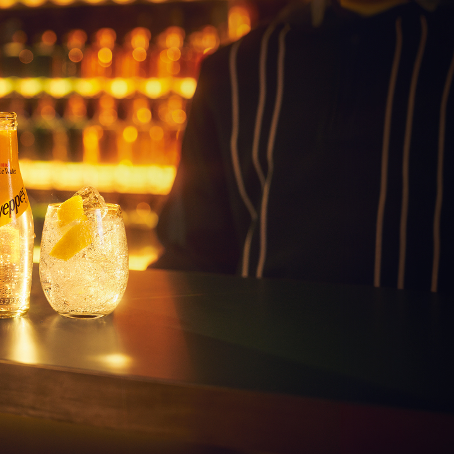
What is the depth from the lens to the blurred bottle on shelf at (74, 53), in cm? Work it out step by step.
Edges: (77, 29), (73, 76)
Real size across the line of sight ≈ 24.7 cm
Apparent size = √((77 - 73)² + (76 - 29)²) = 47 px
Focal length ≈ 570 px
Depth = focal length · real size / apparent size = 570 · 24.7 / 47 = 299.6 cm
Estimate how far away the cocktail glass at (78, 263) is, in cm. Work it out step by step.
Edges: (87, 205), (86, 318)
Real size across the line of sight ≈ 11.8 cm
Apparent size = √((87 - 86)² + (318 - 205)²) = 113 px
Depth = focal length · real size / apparent size = 570 · 11.8 / 113 = 59.5 cm
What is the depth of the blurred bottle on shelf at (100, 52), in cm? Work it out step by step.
Edges: (102, 27), (97, 76)
Real size across the line of sight ≈ 25.1 cm
Apparent size = √((102 - 97)² + (76 - 27)²) = 49 px
Depth = focal length · real size / apparent size = 570 · 25.1 / 49 = 292.0 cm
